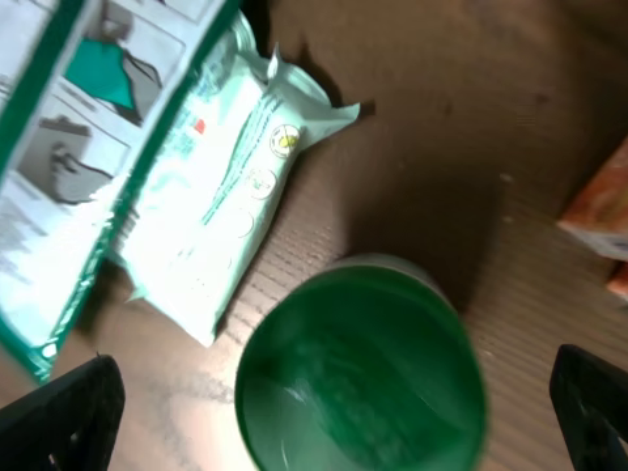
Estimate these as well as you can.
How far is the spot at pixel <428, 84> from where the picture was taken (centimeters)? Roughly is fine. Don't use digits. Answer: eighteen centimetres
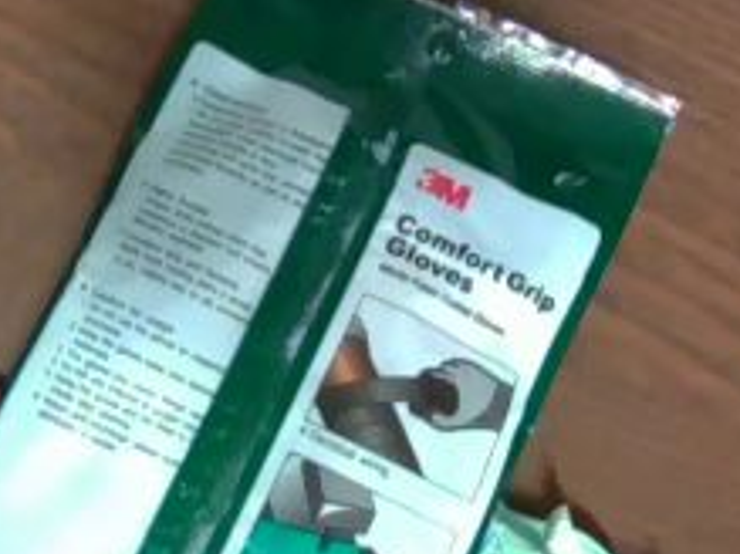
How far is the spot at pixel <265, 150> from where the picture was taken (centimeters)? Roughly is fine. Don't use digits. Answer: thirty-one centimetres
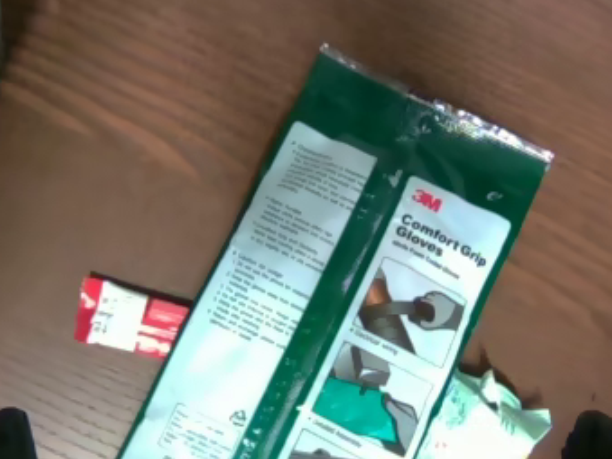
How far is the spot at pixel <488, 279> from where the picture was taken (centimeters)? Roughly is fine. Don't use digits. Answer: thirty-one centimetres
